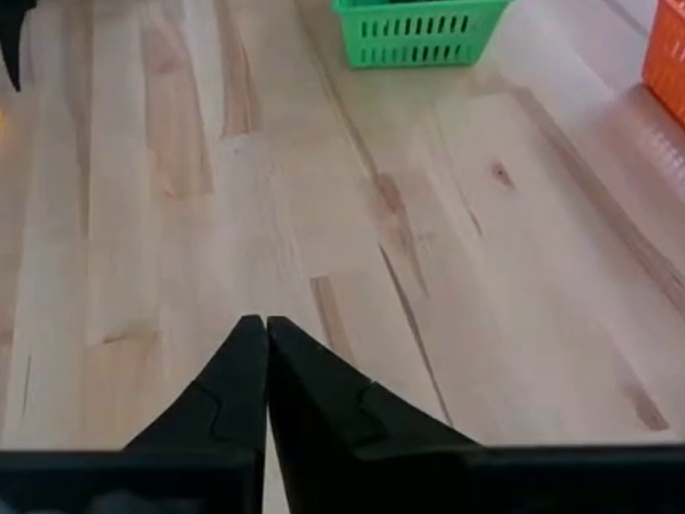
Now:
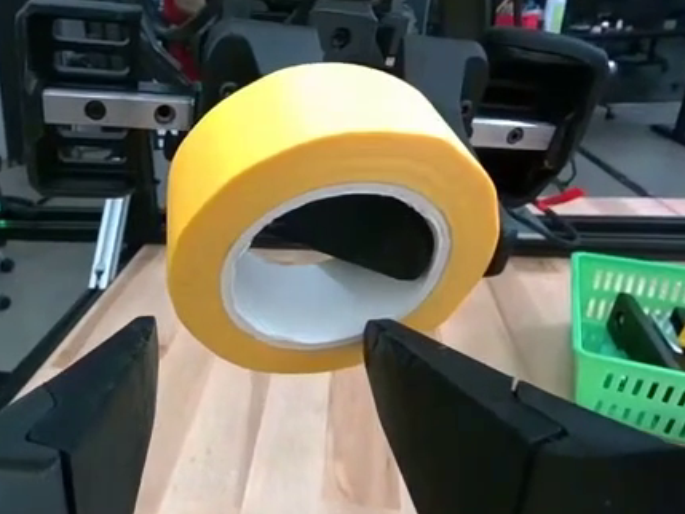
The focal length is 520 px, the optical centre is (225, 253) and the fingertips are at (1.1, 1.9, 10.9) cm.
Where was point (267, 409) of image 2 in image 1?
[93, 150]
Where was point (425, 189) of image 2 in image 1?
out of view
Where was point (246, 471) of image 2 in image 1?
[87, 206]
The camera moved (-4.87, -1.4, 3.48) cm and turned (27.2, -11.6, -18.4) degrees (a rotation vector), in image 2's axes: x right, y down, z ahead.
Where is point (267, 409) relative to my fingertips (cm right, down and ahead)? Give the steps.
In image 1: (93, 150)
Lens distortion: small
With the camera's turn undone = (93, 150) rotated by (-27.2, 11.6, 18.4) degrees = (199, 379)
Parallax in x = 199 - 267 = -68 px
Pixels from centre = 199 - 225 = -26 px
Depth = (focal length × move right - pixels from centre × move ahead) / parallax = (520 × (-4.87) - (-26) × 3.48) / (-68) = (-2532.4 - (-90.48)) / (-68) = -2441.92 / (-68) = 35.9 cm
Right of the camera = (x - centre x) × depth / focal length = (267 - 225) × 35.9 / 520 = 2.9 cm
Down from the camera = (y - centre y) × depth / focal length = (409 - 253) × 35.9 / 520 = 10.8 cm
Offset = (right, down, depth) - fingertips = (2.9, 10.8, 35.9) - (1.1, 1.9, 10.9) = (1.8, 8.9, 25.0) cm
Between the fingers? no
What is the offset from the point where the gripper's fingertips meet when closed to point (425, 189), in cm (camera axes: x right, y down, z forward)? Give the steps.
In image 1: out of view, so can't triangulate
Depth by eye ≈ 9.2 cm
Right of the camera = (x - centre x) × depth / focal length = (425 - 225) × 9.2 / 520 = 3.5 cm
Down from the camera = (y - centre y) × depth / focal length = (189 - 253) × 9.2 / 520 = -1.1 cm
Offset = (right, down, depth) - fingertips = (3.5, -1.1, 9.2) - (1.1, 1.9, 10.9) = (2.4, -3.0, -1.7) cm
Between the fingers? no
